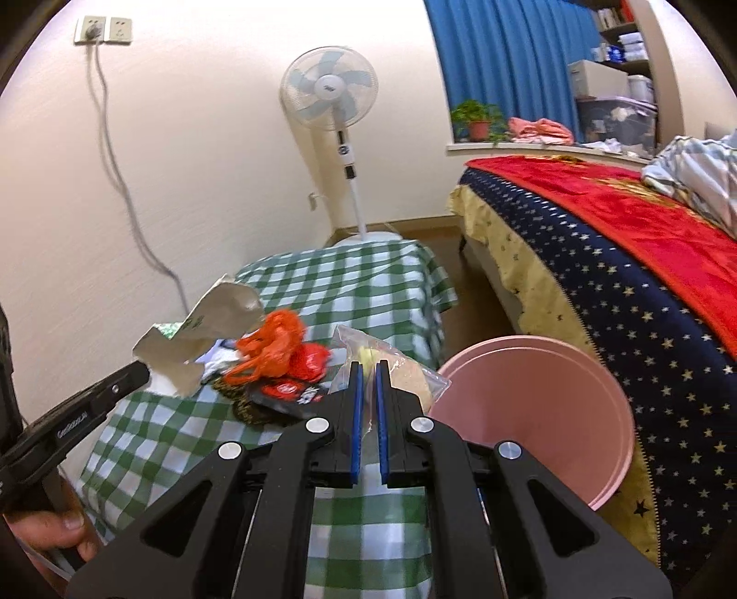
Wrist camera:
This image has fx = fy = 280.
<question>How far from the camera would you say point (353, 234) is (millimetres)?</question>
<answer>Around 1624 mm</answer>
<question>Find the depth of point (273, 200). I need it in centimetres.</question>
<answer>Around 95.8 cm</answer>
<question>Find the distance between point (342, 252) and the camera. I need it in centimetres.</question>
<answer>Around 63.6 cm</answer>
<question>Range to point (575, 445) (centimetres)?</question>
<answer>Around 27.1 cm</answer>
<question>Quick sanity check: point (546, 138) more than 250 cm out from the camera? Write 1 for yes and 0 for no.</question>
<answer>0</answer>
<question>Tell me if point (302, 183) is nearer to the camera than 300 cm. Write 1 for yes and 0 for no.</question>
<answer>1</answer>
